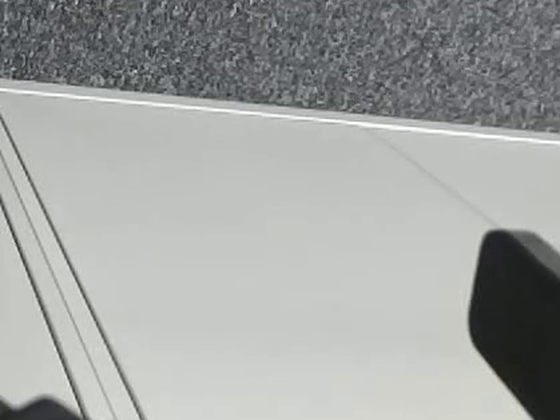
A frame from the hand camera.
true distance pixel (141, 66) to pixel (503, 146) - 0.61 m
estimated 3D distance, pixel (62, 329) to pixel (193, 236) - 0.27 m
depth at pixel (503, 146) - 1.62 m
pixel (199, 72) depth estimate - 1.46 m
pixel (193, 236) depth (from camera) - 1.04 m
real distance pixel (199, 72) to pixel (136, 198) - 0.43 m
